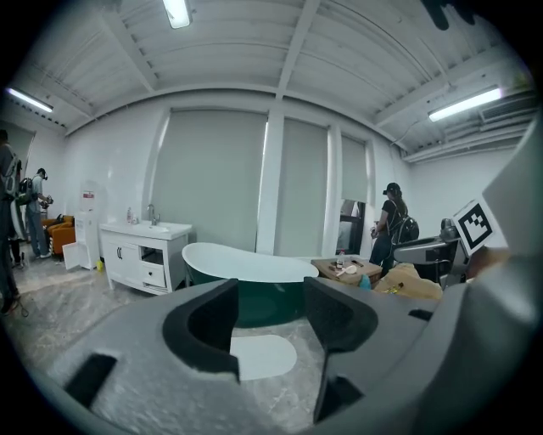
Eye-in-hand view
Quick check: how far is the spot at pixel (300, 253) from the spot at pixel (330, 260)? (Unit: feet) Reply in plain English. Close to 1.7 ft.
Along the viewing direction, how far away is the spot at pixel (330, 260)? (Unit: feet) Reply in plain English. Roughly 4.7 ft from the viewpoint.
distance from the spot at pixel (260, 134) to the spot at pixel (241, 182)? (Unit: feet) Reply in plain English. About 2.5 ft.
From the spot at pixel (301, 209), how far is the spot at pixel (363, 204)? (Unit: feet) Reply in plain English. roughly 4.3 ft
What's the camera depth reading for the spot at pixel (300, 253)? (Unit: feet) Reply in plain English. Roughly 6.1 ft.
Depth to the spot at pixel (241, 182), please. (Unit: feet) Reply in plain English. About 5.4 ft from the camera.
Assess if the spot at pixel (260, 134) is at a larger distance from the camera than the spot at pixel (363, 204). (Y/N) N
